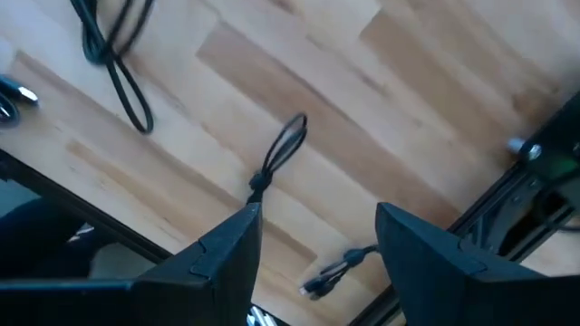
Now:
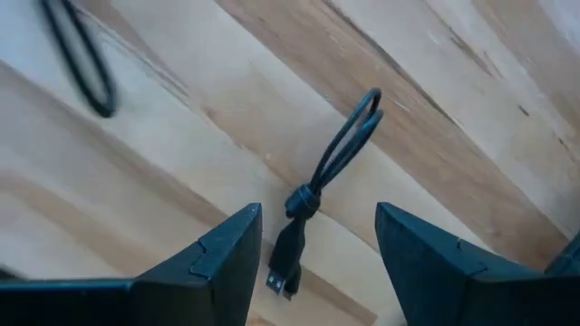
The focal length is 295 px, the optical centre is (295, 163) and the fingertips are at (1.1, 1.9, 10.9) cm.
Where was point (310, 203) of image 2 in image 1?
[262, 180]
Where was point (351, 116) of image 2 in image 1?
[284, 126]
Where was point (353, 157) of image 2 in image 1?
[294, 153]
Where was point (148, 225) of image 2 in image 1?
[172, 190]
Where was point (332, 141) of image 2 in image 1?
[274, 142]
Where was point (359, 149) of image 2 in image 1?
[297, 148]
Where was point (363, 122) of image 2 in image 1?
[296, 131]
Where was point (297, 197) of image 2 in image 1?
[254, 177]
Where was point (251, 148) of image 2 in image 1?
[229, 147]
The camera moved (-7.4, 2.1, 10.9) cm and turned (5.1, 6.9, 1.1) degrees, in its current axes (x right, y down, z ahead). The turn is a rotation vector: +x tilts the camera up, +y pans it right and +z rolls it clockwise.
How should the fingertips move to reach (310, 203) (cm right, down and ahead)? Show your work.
Match in image 1: (262, 180)
Lens distortion: small
Without the rotation = (262, 180) rotated by (-5.1, -6.9, -1.1) degrees = (225, 208)
Disparity in x = 225 − 310 = -85 px
Pixels from centre = 225 − 295 = -70 px
Depth = (focal length × move right − pixels from centre × move ahead) ÷ disparity = (295 × (-7.4) − (-70) × 10.9) ÷ (-85) = (-2183 − (-763)) ÷ (-85) = -1420 ÷ (-85) = 16.7 cm
Right of the camera = (x − centre x) × depth ÷ focal length = (310 − 295) × 16.7 ÷ 295 = 0.8 cm
Down from the camera = (y − centre y) × depth ÷ focal length = (203 − 163) × 16.7 ÷ 295 = 2.3 cm
Offset = (right, down, depth) − fingertips = (0.8, 2.3, 16.7) − (1.1, 1.9, 10.9) = (-0.3, 0.4, 5.8) cm
Would closing now pinch that exact spot? no
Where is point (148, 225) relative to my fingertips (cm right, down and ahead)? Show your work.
Match in image 1: (172, 190)
Lens distortion: small
Without the rotation = (172, 190) rotated by (-5.1, -6.9, -1.1) degrees = (127, 222)
Disparity in x = 127 − 148 = -21 px
Pixels from centre = 127 − 295 = -168 px
Depth = (focal length × move right − pixels from centre × move ahead) ÷ disparity = (295 × (-7.4) − (-168) × 10.9) ÷ (-21) = (-2183 − (-1831.2)) ÷ (-21) = -351.8 ÷ (-21) = 16.8 cm
Right of the camera = (x − centre x) × depth ÷ focal length = (148 − 295) × 16.8 ÷ 295 = -8.4 cm
Down from the camera = (y − centre y) × depth ÷ focal length = (225 − 163) × 16.8 ÷ 295 = 3.5 cm
Offset = (right, down, depth) − fingertips = (-8.4, 3.5, 16.8) − (1.1, 1.9, 10.9) = (-9.5, 1.6, 5.9) cm
Would closing now pinch that exact spot? no
